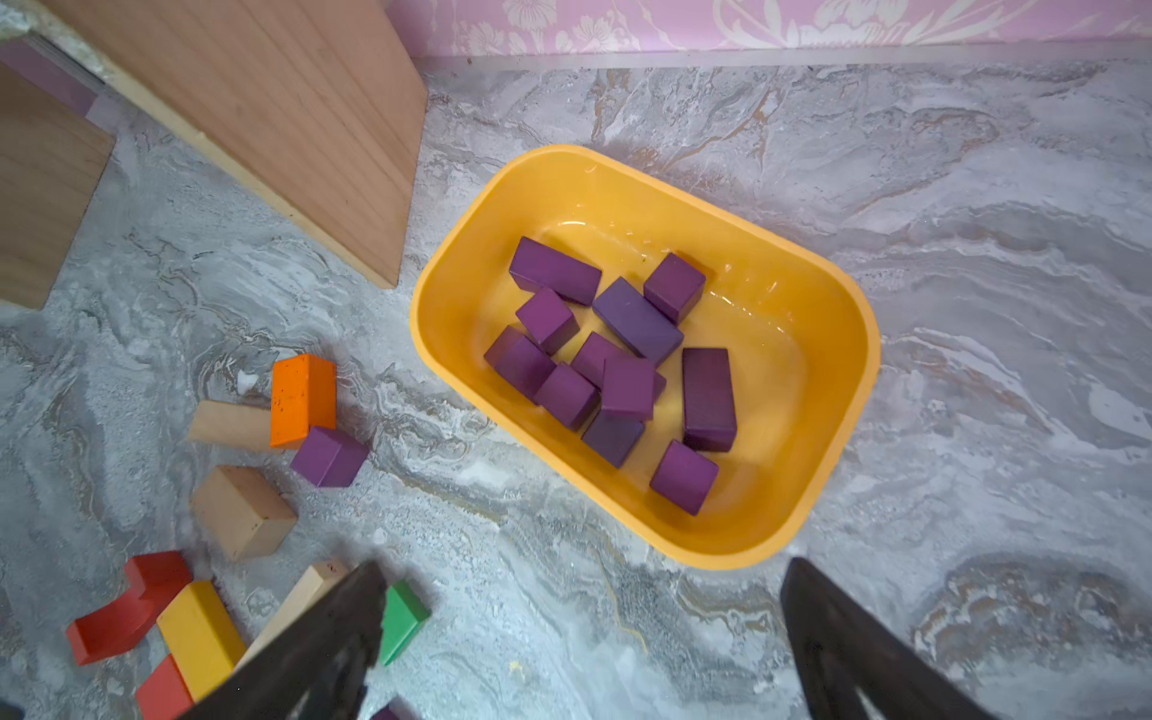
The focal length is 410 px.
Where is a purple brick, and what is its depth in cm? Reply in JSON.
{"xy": [630, 316], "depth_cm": 27.5}
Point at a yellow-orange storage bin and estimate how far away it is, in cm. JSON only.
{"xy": [782, 308], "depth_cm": 25.7}
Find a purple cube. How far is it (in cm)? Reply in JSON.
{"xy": [542, 266], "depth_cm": 29.4}
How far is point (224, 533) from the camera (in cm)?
26.7
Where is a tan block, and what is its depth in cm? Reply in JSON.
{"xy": [242, 511], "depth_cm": 26.9}
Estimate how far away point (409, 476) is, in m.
0.29
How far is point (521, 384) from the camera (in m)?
0.28
